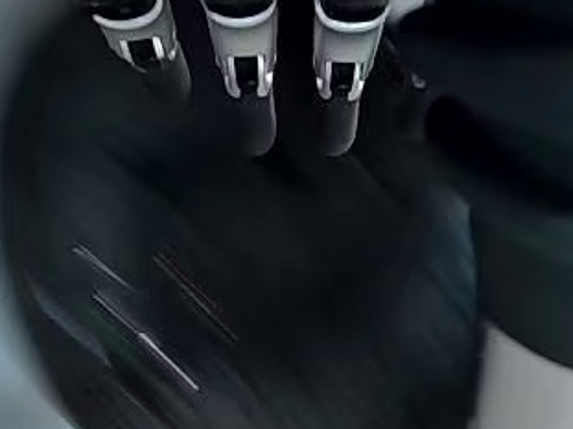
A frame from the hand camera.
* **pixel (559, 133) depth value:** 0.063 m.
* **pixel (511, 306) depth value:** 0.155 m.
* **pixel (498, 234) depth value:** 0.117 m.
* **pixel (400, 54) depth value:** 0.082 m.
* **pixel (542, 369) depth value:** 0.167 m.
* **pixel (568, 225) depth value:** 0.098 m.
